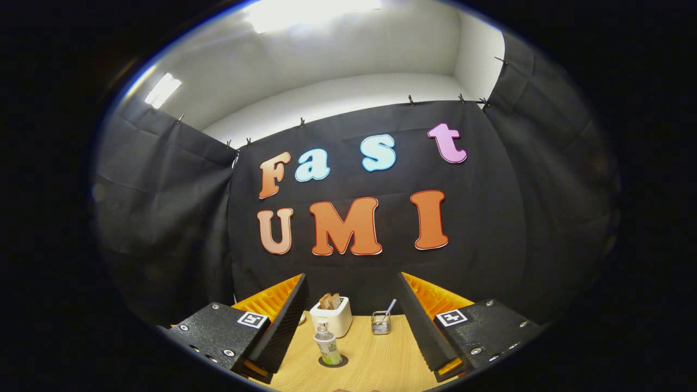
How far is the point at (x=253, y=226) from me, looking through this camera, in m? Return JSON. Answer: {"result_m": 0.953}
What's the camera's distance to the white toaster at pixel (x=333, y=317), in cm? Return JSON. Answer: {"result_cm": 48.7}
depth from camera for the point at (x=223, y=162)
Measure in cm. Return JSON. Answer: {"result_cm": 114.5}
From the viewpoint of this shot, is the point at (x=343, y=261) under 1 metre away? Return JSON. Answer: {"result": true}
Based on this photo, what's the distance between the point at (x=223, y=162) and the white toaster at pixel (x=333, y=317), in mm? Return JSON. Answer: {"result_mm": 1447}
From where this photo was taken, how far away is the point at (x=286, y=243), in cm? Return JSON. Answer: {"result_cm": 84.4}
